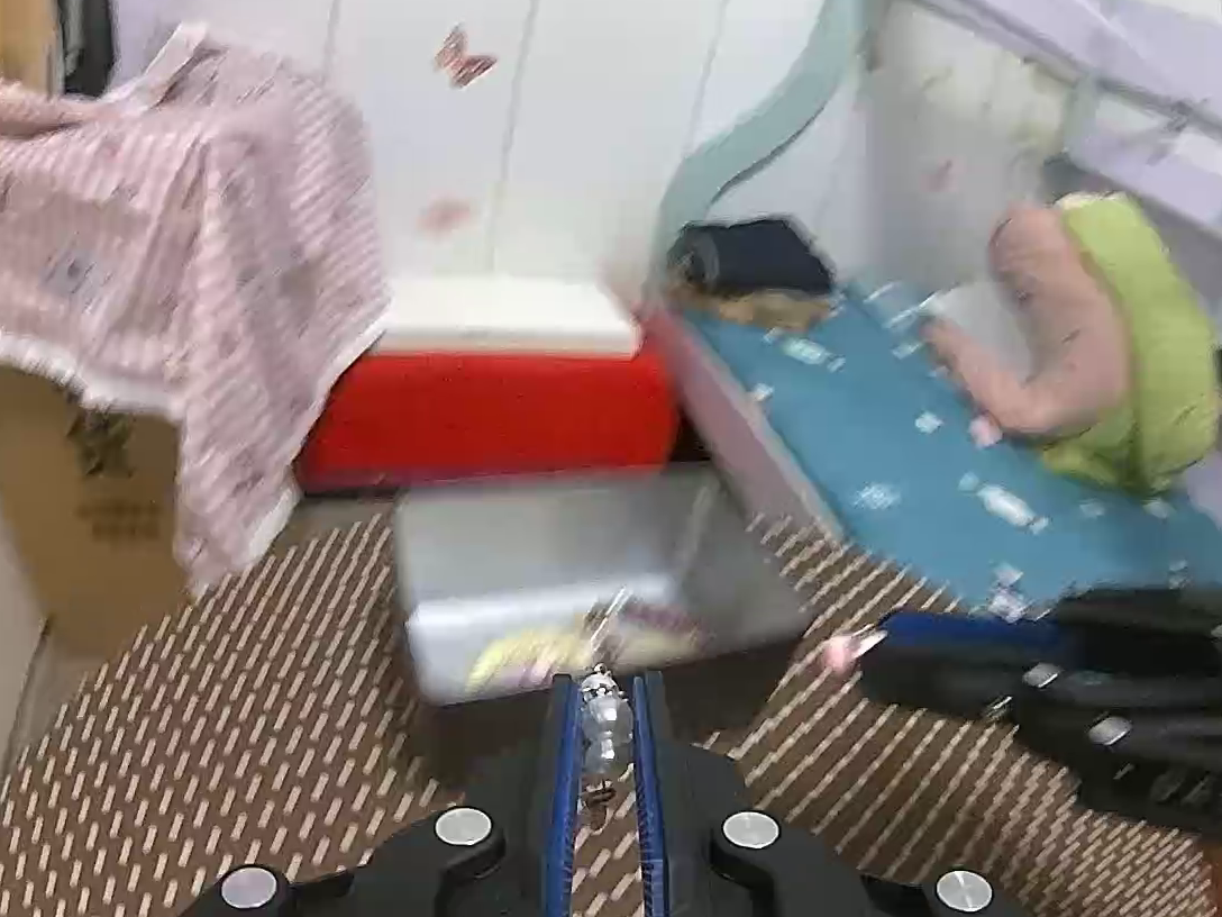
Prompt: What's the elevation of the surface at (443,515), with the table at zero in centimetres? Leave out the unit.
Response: 5.8

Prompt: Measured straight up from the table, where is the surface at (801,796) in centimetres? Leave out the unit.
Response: 0.0

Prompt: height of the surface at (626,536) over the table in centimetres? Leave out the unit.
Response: 3.5

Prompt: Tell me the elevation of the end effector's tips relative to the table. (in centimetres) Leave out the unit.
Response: 12.8

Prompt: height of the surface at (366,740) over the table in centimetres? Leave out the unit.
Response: 0.0

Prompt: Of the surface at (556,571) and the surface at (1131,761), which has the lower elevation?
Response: surface at (556,571)

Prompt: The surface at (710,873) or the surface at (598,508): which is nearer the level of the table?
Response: surface at (598,508)

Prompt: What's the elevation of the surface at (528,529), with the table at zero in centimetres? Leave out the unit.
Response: 4.6

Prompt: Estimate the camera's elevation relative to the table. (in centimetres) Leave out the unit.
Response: 23.6

